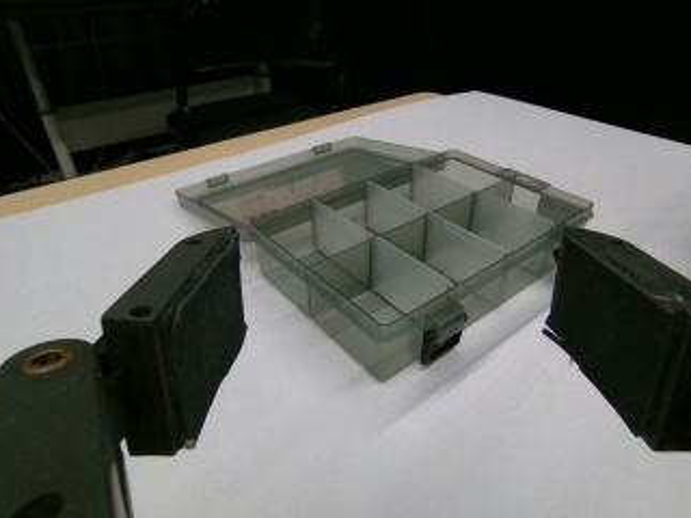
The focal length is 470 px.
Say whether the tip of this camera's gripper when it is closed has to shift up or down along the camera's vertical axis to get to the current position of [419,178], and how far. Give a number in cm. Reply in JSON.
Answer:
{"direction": "up", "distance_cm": 6.6}

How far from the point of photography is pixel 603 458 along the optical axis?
201mm

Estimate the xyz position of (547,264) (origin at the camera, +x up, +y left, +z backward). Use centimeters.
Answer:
(-0.4, -13.4, -30.5)

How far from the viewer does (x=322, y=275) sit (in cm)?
26.7

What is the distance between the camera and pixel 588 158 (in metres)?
0.486

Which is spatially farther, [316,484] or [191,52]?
[191,52]

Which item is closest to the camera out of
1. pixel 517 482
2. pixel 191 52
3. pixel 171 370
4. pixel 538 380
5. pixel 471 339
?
pixel 171 370

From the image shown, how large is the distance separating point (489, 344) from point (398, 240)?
0.084 m

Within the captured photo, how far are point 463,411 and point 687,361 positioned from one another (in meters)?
0.165

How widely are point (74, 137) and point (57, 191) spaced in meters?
1.372

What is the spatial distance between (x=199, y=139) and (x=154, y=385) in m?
1.268

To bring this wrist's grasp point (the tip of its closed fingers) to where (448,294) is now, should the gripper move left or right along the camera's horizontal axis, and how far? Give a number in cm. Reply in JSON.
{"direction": "right", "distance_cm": 3.6}

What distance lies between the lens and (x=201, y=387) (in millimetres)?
85

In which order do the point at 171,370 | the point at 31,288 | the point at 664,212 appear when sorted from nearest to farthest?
1. the point at 171,370
2. the point at 31,288
3. the point at 664,212

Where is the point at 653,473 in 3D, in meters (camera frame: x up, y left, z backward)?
(-0.093, -0.133, -0.194)

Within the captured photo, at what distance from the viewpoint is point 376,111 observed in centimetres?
65.3

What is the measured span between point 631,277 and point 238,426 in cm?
18.9

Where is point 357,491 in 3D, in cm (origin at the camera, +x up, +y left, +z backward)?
(-9.6, -0.5, -19.4)

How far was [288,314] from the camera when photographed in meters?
0.288

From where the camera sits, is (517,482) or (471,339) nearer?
(517,482)

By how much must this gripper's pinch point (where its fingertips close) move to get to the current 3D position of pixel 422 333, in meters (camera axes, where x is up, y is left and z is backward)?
(-0.037, -0.024, -0.130)

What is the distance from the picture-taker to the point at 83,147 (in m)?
1.664

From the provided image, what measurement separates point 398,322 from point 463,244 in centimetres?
9.3

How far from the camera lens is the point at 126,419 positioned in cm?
7.5

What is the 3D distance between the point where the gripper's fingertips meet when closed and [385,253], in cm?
16.5

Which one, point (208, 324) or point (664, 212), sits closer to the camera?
point (208, 324)

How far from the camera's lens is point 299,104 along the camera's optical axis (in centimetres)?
139.4
